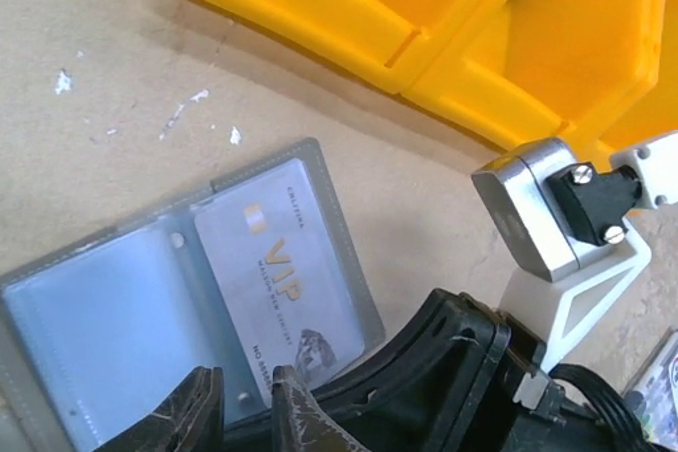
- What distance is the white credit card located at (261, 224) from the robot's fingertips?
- It's 9.8 cm.
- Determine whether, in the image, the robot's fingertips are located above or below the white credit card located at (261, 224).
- In the image, the robot's fingertips are below the white credit card located at (261, 224).
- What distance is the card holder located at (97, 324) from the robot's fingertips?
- It's 7.1 cm.
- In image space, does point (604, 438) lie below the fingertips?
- Yes.
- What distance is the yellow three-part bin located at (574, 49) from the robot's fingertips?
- It's 27.7 cm.
